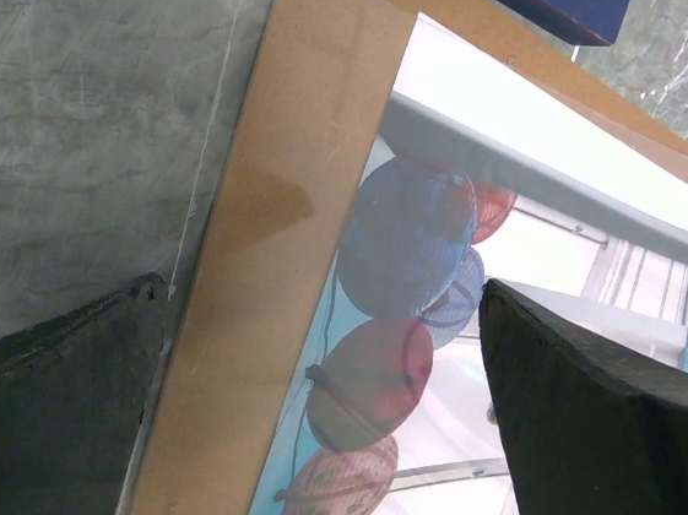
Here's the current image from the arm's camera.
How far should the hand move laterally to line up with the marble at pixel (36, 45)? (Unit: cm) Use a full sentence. In the left-right direction, the marble at pixel (36, 45) is displaced from the claw by 6.4 centimetres to the left.
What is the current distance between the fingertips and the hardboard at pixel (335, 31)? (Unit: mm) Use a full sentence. The distance separating the hardboard at pixel (335, 31) from the fingertips is 77 millimetres.
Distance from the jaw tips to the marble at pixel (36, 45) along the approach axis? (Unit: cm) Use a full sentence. Along the tool axis, the marble at pixel (36, 45) sits beyond the tool tip by 2.5 centimetres.
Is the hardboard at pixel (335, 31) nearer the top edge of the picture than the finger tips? Yes.
